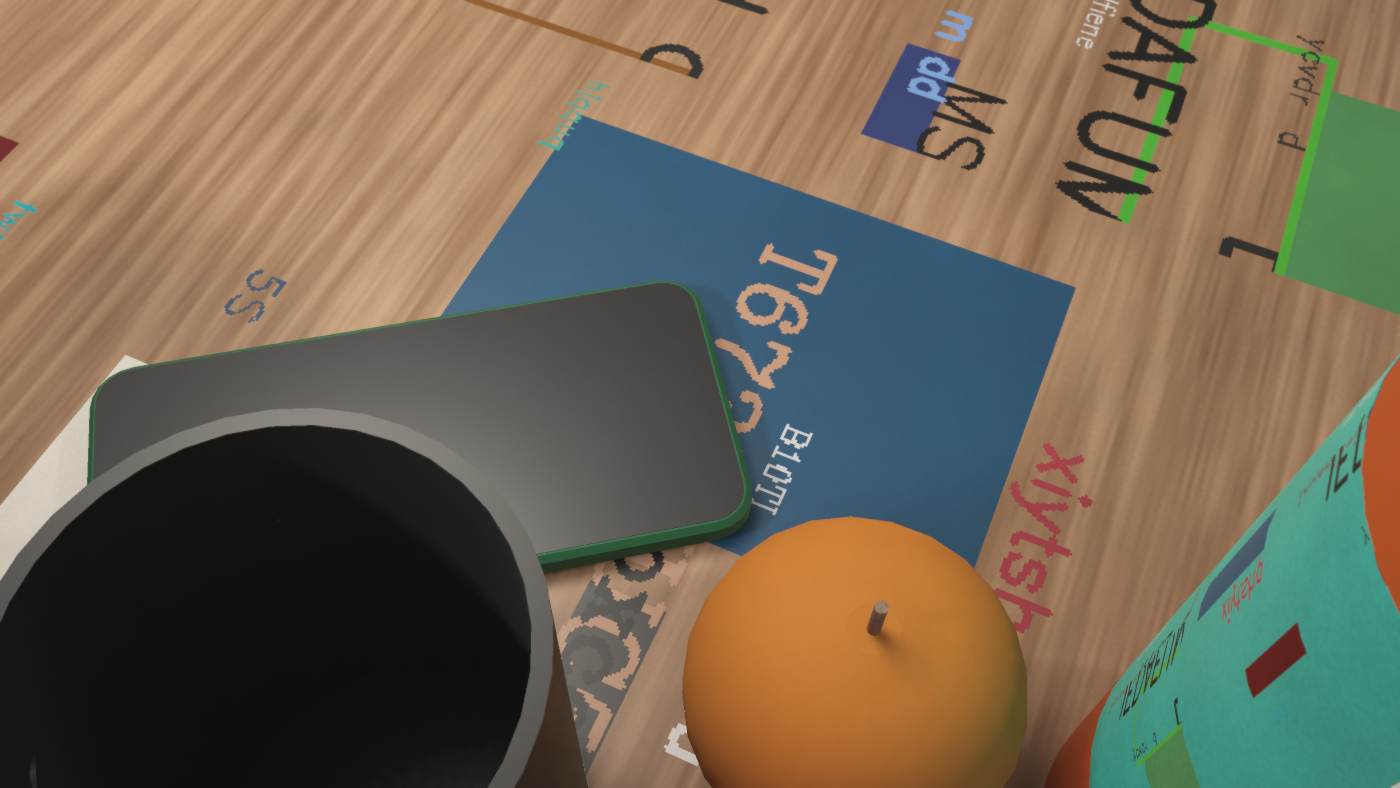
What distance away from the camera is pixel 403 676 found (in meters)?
0.28

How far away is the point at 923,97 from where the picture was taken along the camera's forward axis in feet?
1.25

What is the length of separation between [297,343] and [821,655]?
0.545ft

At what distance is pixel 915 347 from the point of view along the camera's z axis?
13.17 inches

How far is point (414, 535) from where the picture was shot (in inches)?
8.71

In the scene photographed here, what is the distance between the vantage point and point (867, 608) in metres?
0.23

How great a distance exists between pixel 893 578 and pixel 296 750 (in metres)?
0.13

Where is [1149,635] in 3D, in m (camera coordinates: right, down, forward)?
(0.103, 0.055, 0.293)

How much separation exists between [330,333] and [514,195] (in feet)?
0.21

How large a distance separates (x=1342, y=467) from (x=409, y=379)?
0.22 m

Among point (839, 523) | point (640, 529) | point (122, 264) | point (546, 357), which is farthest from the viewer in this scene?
point (122, 264)

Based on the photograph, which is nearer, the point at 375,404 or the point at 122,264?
the point at 375,404

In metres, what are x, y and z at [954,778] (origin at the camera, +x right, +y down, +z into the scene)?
(0.045, 0.067, 0.225)

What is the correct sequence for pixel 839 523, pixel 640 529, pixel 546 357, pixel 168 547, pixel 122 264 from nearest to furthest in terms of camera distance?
1. pixel 168 547
2. pixel 839 523
3. pixel 640 529
4. pixel 546 357
5. pixel 122 264

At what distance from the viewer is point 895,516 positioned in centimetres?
30.8

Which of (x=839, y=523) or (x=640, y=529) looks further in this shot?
(x=640, y=529)

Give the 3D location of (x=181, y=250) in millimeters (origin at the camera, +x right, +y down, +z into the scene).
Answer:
(-140, -39, 347)

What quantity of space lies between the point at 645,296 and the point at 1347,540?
21.0 centimetres

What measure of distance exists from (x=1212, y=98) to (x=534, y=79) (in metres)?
0.20

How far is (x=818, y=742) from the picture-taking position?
222 mm

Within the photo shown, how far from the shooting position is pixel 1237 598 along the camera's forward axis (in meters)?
0.18

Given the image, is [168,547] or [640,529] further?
[640,529]

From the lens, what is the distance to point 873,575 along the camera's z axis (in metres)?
0.23
